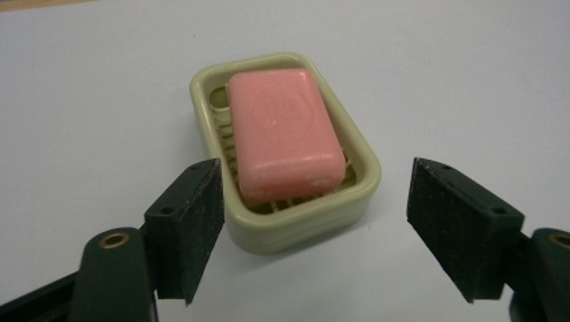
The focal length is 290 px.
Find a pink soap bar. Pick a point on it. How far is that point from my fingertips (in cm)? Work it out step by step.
Where the fingertips would meet: pixel (310, 180), depth: about 11.4 cm
Pink soap bar: pixel (289, 157), depth: about 14.3 cm
Forward = object depth - fingertip depth = 14.3 - 11.4 = 2.9 cm
Right of the fingertips: about -0.7 cm
Down from the fingertips: about -0.9 cm
Total distance = sqrt(forward^2 + right^2 + down^2) = sqrt(2.9^2 + (-0.7)^2 + (-0.9)^2) = 3.1 cm
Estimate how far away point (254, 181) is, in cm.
14.2
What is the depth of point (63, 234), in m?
0.159
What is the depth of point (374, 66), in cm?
25.3
